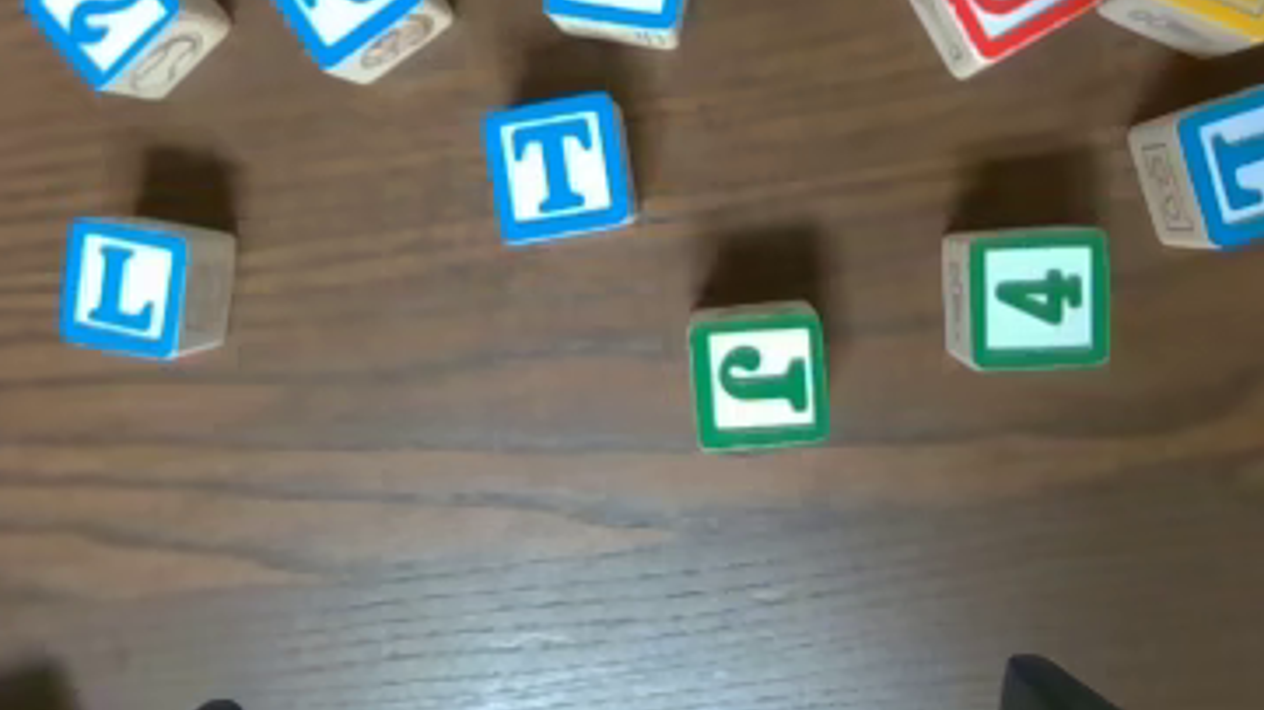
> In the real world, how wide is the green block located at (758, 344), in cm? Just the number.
2.9
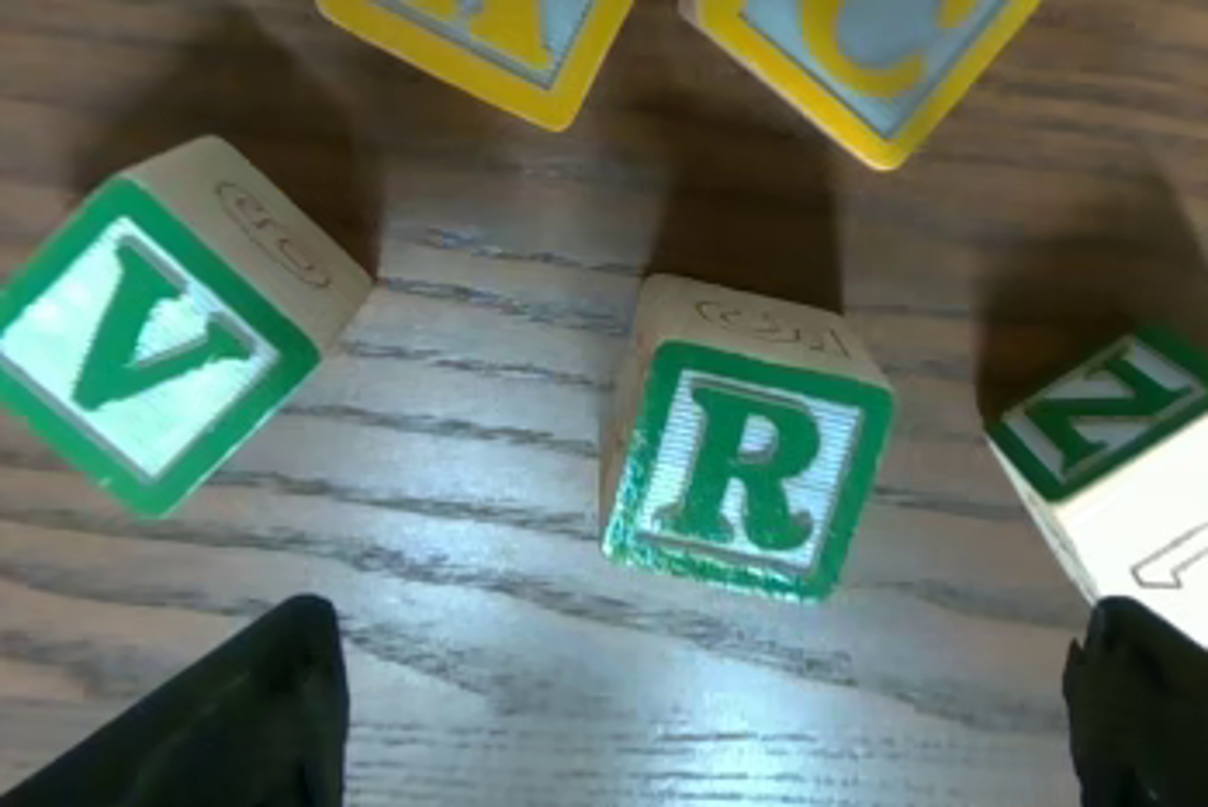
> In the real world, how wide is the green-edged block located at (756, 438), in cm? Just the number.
2.9
